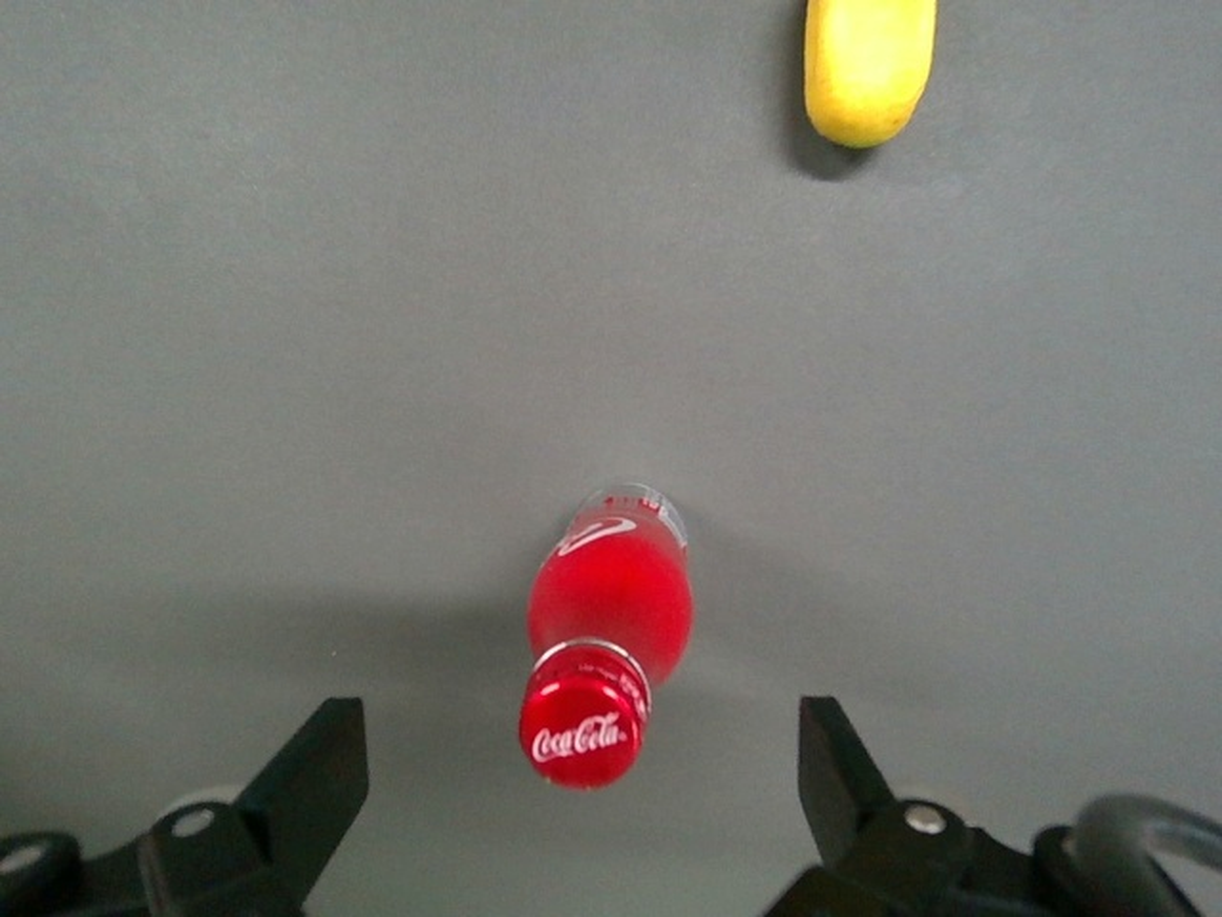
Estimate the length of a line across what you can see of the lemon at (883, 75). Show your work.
Physical size: about 4.7 cm
Opposite edges: (802, 75), (928, 75)
Apparent size = 928 - 802 = 126 px
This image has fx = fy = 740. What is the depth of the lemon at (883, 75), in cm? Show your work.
Distance from the camera = focal length * physical size / apparent size = 740 * 4.7 / 126 = 27.6 cm
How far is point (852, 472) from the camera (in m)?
0.333
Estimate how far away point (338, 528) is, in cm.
34.5
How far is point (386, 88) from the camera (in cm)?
32.0
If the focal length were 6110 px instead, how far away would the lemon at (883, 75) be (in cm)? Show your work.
Distance from the camera = focal length * physical size / apparent size = 6110 * 4.7 / 126 = 227.9 cm
